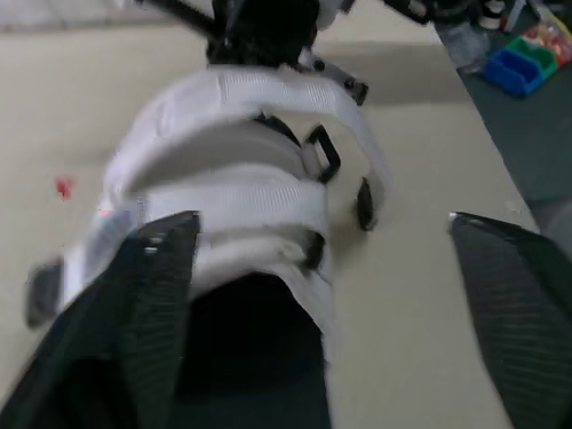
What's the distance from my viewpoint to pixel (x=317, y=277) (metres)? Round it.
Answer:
approx. 0.15 metres
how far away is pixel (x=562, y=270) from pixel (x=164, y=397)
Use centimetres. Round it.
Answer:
approx. 7 centimetres
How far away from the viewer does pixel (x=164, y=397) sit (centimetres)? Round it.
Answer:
approx. 8 centimetres
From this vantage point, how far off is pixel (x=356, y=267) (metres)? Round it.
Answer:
approx. 0.21 metres
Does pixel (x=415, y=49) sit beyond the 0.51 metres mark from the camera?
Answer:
no
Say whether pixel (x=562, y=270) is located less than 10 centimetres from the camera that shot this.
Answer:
yes
